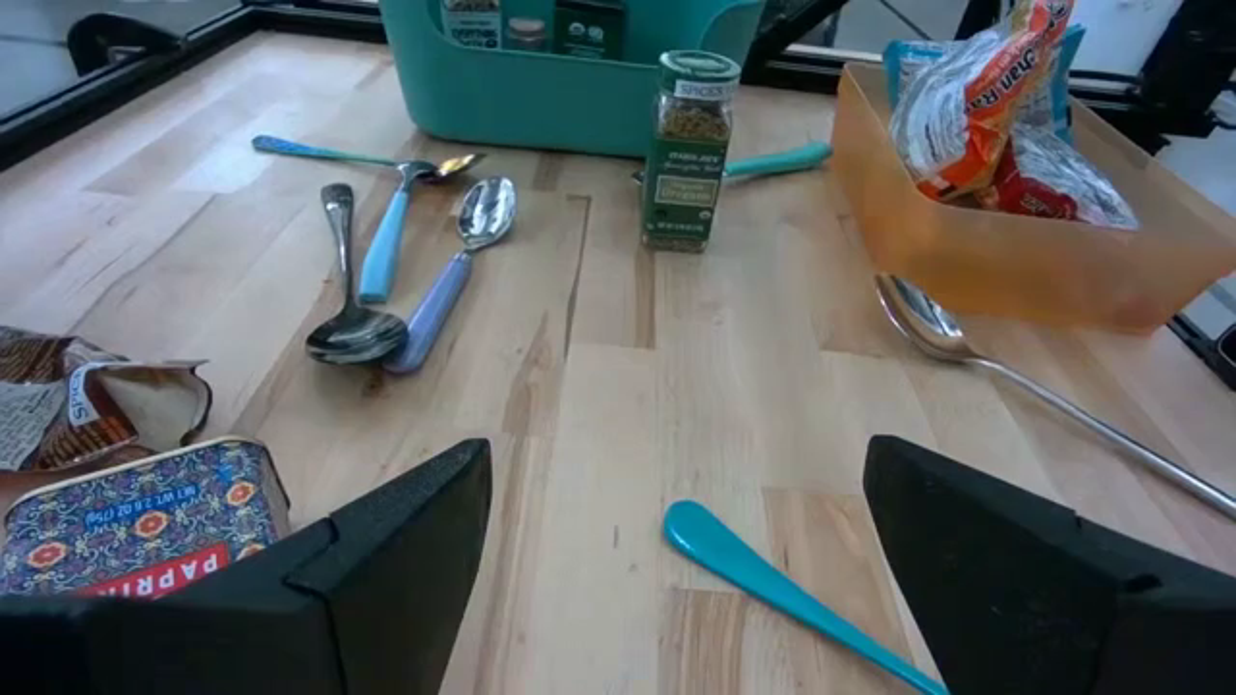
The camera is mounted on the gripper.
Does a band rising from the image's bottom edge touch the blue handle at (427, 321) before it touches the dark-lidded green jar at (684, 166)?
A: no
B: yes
B: yes
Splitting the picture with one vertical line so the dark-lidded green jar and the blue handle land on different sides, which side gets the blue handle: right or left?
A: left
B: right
A: left
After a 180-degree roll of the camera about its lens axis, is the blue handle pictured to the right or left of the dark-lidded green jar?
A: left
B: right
B: right
